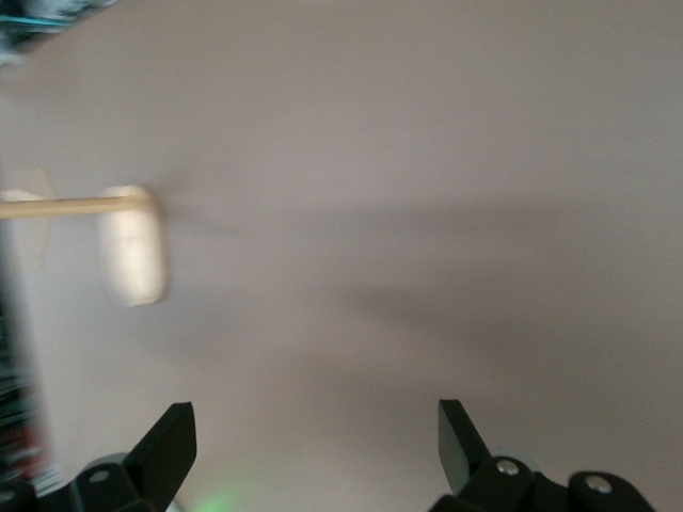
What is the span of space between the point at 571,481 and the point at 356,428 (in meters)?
0.448

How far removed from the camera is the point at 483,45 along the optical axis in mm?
360

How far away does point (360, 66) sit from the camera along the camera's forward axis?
437mm

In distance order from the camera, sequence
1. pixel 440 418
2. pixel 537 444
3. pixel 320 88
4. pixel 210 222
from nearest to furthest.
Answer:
pixel 440 418 < pixel 537 444 < pixel 320 88 < pixel 210 222

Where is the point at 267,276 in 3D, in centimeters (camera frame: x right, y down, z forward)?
(-10.6, 2.6, 57.1)

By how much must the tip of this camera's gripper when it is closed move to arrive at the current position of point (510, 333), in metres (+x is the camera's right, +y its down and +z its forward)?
(0.166, 0.011, 0.220)

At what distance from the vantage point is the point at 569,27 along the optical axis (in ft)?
1.053

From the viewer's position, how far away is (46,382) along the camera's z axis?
1.191m

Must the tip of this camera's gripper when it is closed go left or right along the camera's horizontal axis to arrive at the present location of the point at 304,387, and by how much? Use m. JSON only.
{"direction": "left", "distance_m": 0.043}

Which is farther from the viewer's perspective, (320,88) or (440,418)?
(320,88)

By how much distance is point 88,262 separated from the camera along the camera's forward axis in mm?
907

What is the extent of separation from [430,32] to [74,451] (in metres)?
1.362

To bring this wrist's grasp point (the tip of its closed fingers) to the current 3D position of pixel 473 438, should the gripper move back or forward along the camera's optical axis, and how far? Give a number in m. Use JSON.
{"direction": "back", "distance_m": 0.045}

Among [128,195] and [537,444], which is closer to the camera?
[537,444]

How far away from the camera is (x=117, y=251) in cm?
78.4

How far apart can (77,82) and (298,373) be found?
73.0 cm

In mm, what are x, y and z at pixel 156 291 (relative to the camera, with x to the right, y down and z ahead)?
(-337, 61, 739)

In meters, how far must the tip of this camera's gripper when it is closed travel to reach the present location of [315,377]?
0.394

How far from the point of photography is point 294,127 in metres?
0.503

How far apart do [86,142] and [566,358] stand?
90.9 centimetres

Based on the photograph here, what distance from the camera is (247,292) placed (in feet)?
1.979

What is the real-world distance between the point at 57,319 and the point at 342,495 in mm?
922

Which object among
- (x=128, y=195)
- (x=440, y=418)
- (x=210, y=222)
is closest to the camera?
(x=440, y=418)

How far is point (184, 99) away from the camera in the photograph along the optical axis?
62.0 centimetres

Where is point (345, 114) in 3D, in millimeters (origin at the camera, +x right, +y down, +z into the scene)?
(1, -159, 457)

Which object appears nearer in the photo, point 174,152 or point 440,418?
point 440,418

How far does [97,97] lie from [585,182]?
0.828m
